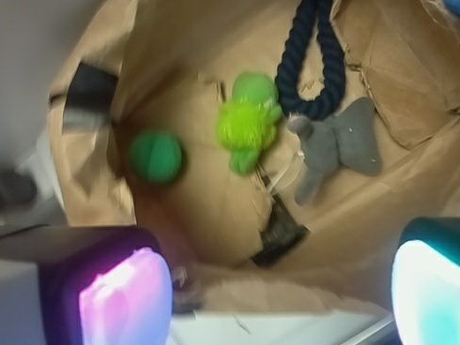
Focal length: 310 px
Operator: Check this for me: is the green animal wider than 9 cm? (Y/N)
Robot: N
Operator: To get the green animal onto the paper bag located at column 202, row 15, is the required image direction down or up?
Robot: up
